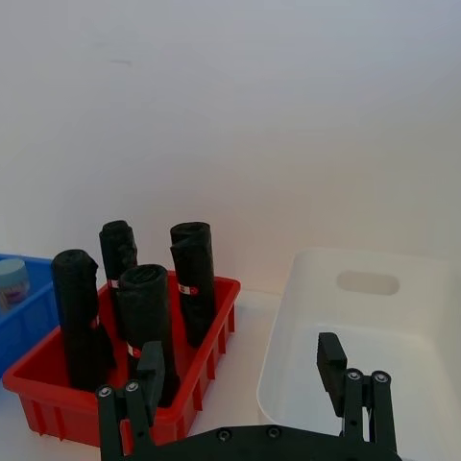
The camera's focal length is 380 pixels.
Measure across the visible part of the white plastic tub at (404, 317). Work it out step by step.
Actual size ≈ 21.0 cm
Edge pixels: (397, 438), (421, 259)
Apparent size = sqrt((421 - 397)^2 + (438 - 259)^2) = 181 px
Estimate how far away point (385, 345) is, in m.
0.482
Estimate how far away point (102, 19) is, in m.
0.535
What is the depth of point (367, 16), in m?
0.443
